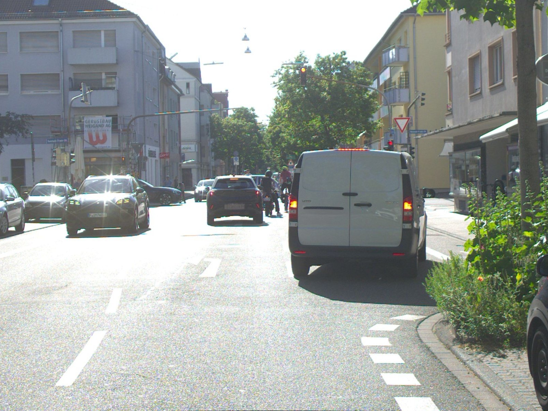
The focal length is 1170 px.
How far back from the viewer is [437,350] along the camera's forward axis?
1067cm

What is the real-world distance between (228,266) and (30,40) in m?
62.3

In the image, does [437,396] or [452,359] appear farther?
[452,359]

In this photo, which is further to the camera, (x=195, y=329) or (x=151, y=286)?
(x=151, y=286)

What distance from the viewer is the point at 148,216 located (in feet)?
109

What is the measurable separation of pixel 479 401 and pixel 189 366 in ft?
8.38

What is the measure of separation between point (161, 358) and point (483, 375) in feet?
8.96

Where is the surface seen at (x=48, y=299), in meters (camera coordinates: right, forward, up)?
(-2.93, 15.25, -1.22)

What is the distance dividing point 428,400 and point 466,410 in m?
0.47

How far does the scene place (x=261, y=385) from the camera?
347 inches

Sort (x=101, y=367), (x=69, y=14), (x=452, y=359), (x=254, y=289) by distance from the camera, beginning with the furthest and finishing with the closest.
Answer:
(x=69, y=14)
(x=254, y=289)
(x=452, y=359)
(x=101, y=367)

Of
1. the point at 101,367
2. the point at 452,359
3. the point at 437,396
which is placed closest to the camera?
the point at 437,396

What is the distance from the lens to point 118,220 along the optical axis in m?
32.6

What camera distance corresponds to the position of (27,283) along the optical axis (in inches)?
699

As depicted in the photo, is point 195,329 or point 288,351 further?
point 195,329

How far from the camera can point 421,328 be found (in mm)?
12093

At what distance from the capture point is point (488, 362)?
9.85 metres

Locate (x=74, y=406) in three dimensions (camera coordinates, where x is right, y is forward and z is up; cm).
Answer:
(-136, 797, -136)

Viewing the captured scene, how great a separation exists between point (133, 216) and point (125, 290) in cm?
1620

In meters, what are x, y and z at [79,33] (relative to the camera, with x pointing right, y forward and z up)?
(-13.07, 78.71, 11.48)

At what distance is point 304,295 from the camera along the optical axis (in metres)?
15.4

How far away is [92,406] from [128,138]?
231ft

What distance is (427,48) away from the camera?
7864 centimetres
